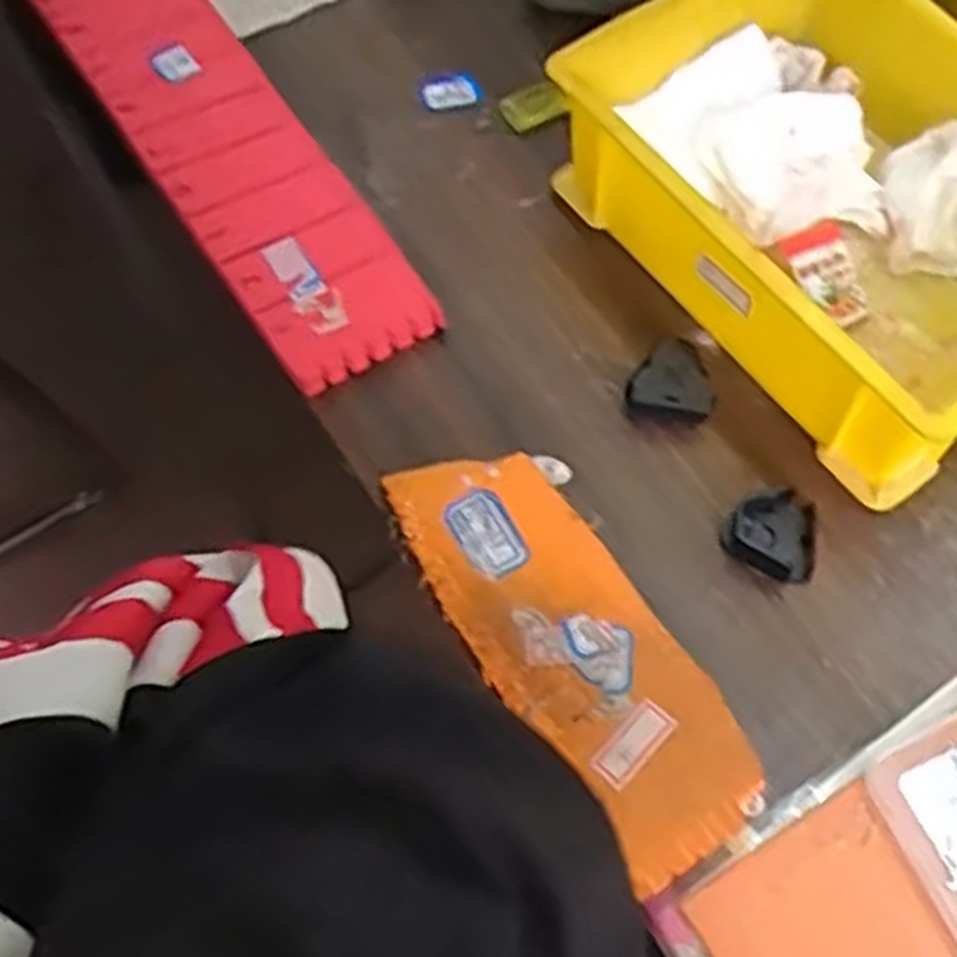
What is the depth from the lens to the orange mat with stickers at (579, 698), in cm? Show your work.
Opposite edges: (429, 464), (712, 857)
True size across the line of sight ≈ 19.2 cm
Size in pixels = √((712 - 429)² + (857 - 464)²) = 484 px
Focal length ≈ 1040 px
Distance from the camera = focal length × true size / size in pixels = 1040 × 19.2 / 484 = 41.3 cm
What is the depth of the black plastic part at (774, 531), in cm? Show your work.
Opposite edges: (779, 488), (779, 585)
True size across the line of sight ≈ 4.1 cm
Size in pixels = 585 - 488 = 97 px
Distance from the camera = focal length × true size / size in pixels = 1040 × 4.1 / 97 = 44.0 cm
